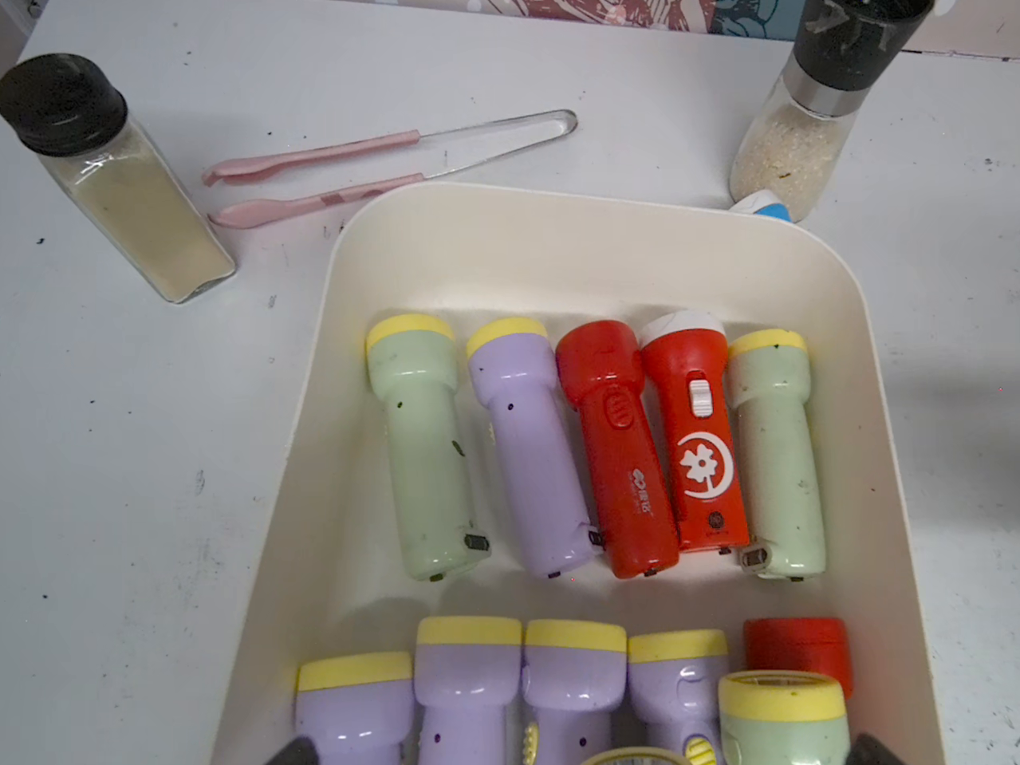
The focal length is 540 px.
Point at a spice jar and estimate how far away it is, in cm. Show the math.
Pixel: (63, 107)
Endpoints: (79, 206), (153, 144)
Apparent size = √((153 − 79)² + (206 − 144)²) = 97 px
Real size ≈ 4.2 cm
Depth = focal length × real size / apparent size = 540 × 4.2 / 97 = 23.4 cm
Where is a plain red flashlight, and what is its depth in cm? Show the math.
Pixel: (594, 352)
Endpoints: (591, 322), (642, 574)
Apparent size = √((642 − 591)² + (574 − 322)²) = 257 px
Real size ≈ 12.0 cm
Depth = focal length × real size / apparent size = 540 × 12.0 / 257 = 25.2 cm
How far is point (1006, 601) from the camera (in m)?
0.294
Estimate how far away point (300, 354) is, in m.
0.307
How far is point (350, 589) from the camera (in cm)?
26.0
